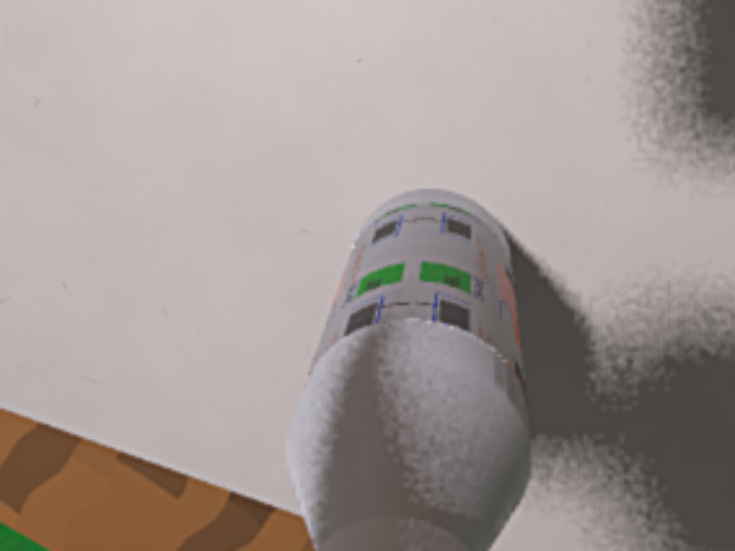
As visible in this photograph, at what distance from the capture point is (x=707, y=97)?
0.255m

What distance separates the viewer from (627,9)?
248 millimetres

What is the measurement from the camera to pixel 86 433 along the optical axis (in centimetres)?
32.8

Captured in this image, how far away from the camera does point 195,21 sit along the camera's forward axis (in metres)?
0.266

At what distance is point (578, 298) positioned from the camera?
0.286 m

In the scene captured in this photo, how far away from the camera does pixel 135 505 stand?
0.341 metres

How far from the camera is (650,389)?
296 mm

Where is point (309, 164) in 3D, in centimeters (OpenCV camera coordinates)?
(-1.7, -3.5, 27.9)

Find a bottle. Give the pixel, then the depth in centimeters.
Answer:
[410, 451], 15.8 centimeters

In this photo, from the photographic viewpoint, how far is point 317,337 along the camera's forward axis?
0.992ft

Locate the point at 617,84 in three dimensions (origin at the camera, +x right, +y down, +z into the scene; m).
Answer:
(0.076, -0.058, 0.257)
